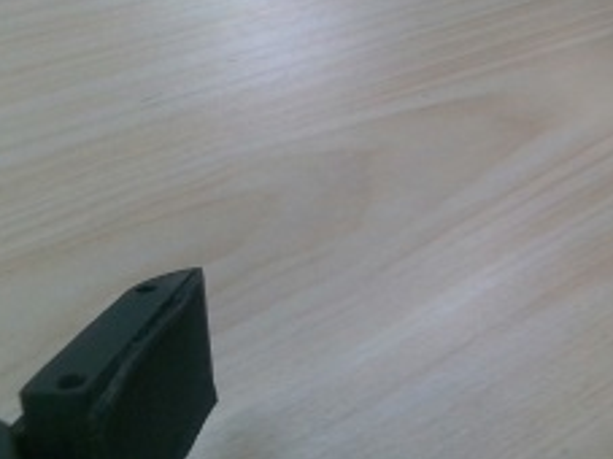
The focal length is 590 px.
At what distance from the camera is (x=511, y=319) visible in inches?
5.35

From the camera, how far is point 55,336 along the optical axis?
0.451 ft

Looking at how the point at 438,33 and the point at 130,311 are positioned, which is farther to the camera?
the point at 438,33

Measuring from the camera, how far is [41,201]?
16.0 cm

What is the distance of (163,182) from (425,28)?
0.10 m

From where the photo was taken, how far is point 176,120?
0.18m

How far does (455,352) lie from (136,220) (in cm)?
8.7

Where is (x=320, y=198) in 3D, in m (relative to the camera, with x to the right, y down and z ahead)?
(0.004, -0.008, 0.159)

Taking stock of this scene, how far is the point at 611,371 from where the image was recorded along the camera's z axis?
127 millimetres

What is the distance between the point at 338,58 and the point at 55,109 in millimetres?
86

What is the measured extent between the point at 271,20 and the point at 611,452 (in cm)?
16.5

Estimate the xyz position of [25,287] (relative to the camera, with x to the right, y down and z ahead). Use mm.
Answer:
(-66, 14, 145)

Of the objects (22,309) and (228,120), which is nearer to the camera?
(22,309)

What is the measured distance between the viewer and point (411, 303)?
0.14m

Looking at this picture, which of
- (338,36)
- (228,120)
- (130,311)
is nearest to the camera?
(130,311)

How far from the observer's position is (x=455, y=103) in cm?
17.9

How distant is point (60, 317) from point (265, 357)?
4.9 centimetres

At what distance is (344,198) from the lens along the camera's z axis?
0.16 m

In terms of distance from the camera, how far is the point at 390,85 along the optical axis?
185mm

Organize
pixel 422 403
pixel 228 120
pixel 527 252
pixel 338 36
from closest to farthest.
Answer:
pixel 422 403 < pixel 527 252 < pixel 228 120 < pixel 338 36

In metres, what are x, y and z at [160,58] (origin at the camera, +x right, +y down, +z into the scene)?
(-0.045, -0.054, 0.193)

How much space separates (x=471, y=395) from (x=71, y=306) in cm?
9.4

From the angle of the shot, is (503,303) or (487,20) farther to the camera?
(487,20)
